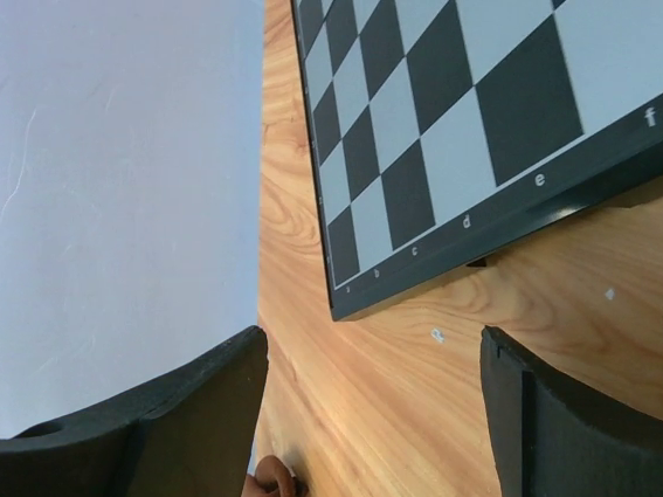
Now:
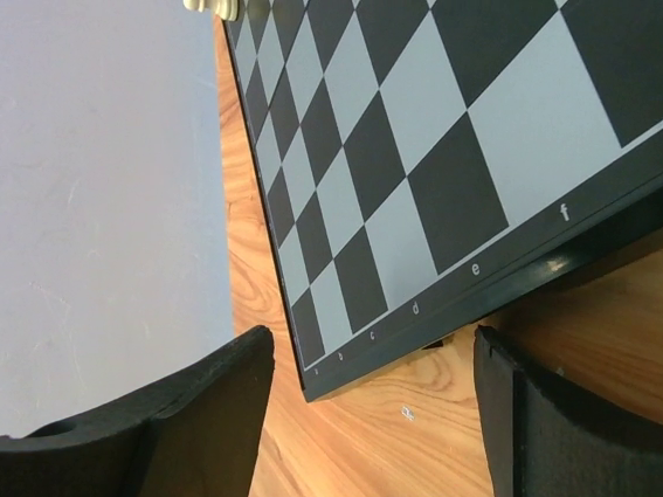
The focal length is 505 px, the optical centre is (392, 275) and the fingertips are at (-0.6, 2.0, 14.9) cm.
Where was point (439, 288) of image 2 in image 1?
[496, 200]
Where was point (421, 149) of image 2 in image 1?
[495, 56]
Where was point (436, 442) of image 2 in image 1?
[465, 364]
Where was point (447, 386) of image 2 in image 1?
[484, 308]
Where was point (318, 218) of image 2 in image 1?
[368, 133]
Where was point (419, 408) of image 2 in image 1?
[450, 330]
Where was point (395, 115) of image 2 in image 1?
[470, 20]
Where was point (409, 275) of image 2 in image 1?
[464, 188]
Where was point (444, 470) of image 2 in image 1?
[470, 391]
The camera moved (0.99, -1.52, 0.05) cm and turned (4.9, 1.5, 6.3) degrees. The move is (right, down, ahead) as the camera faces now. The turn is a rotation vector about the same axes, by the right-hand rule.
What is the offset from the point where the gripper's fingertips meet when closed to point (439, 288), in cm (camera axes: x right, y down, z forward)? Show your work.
In image 1: (496, 200)
Lens distortion: small
Corrected for the turn = (496, 200) rotated by (-4.9, -1.5, -6.3) degrees = (475, 234)
Parallax in y = 234 - 288 = -54 px
Pixels from centre = 234 - 275 = -41 px
Depth = (focal length * move down - pixels from centre * move ahead) / parallax = (505 * (-1.52) - (-41) * 0.05) / (-54) = (-767.6 - (-2.05)) / (-54) = -765.55 / (-54) = 14.2 cm
Right of the camera = (x - centre x) * depth / focal length = (439 - 392) * 14.2 / 505 = 1.3 cm
Down from the camera = (y - centre y) * depth / focal length = (288 - 275) * 14.2 / 505 = 0.4 cm
Offset = (right, down, depth) - fingertips = (1.3, 0.4, 14.2) - (-0.6, 2.0, 14.9) = (1.9, -1.6, -0.7) cm
Between the fingers? maybe
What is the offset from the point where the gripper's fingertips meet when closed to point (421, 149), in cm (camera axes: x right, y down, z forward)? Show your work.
In image 1: (495, 56)
Lens distortion: small
Corrected for the turn = (495, 56) rotated by (-4.9, -1.5, -6.3) degrees = (457, 98)
Parallax in y = 98 - 149 = -51 px
Pixels from centre = 98 - 275 = -177 px
Depth = (focal length * move down - pixels from centre * move ahead) / parallax = (505 * (-1.52) - (-177) * 0.05) / (-51) = (-767.6 - (-8.85)) / (-51) = -758.75 / (-51) = 14.9 cm
Right of the camera = (x - centre x) * depth / focal length = (421 - 392) * 14.9 / 505 = 0.9 cm
Down from the camera = (y - centre y) * depth / focal length = (149 - 275) * 14.9 / 505 = -3.7 cm
Offset = (right, down, depth) - fingertips = (0.9, -3.7, 14.9) - (-0.6, 2.0, 14.9) = (1.5, -5.7, 0.0) cm
Between the fingers? no
